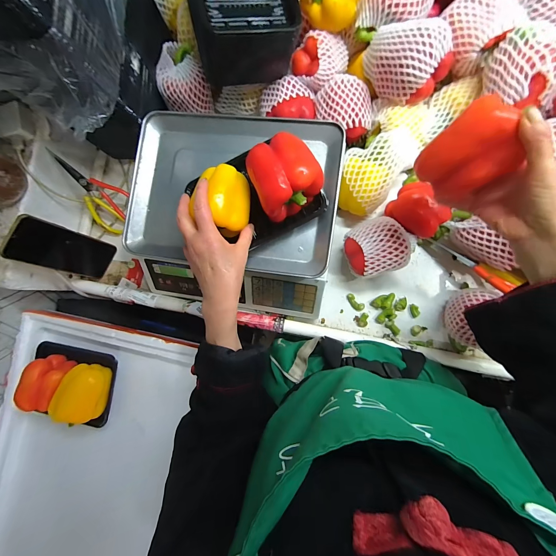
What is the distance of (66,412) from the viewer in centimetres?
44.2

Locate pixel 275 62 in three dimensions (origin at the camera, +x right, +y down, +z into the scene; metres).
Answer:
(-0.003, -0.351, 0.431)

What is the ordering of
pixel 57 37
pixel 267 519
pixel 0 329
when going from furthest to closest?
pixel 0 329
pixel 57 37
pixel 267 519

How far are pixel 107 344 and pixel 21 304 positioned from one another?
0.196 metres

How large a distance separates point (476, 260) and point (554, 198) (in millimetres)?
221

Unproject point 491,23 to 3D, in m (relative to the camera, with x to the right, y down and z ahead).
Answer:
(0.286, -0.340, 0.354)

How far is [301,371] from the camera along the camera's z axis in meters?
0.428

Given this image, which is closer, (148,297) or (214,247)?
(214,247)

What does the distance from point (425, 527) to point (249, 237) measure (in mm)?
320

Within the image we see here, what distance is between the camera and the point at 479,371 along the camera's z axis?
17.58 inches

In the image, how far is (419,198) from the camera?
0.421 metres

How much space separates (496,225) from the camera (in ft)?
0.960

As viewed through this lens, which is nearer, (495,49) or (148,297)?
(495,49)

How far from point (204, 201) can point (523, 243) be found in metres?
0.356

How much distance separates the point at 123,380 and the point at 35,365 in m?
0.149

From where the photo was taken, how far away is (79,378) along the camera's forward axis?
17.82 inches

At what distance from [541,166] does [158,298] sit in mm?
562

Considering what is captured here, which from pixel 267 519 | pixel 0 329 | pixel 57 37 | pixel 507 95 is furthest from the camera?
pixel 0 329

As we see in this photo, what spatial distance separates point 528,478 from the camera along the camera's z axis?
0.190 m

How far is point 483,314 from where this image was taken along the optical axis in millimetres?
329

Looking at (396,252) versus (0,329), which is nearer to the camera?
(396,252)

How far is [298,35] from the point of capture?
0.385 metres

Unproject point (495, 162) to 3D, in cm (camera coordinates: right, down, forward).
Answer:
(21.9, -11.6, 26.6)
